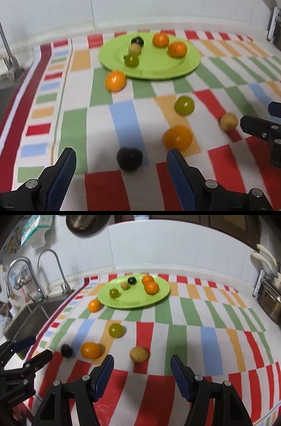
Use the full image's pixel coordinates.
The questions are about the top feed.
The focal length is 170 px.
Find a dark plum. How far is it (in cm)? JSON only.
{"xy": [129, 158], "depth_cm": 16.8}
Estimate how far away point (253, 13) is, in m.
0.425
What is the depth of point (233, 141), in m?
0.189
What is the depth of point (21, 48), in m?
0.406
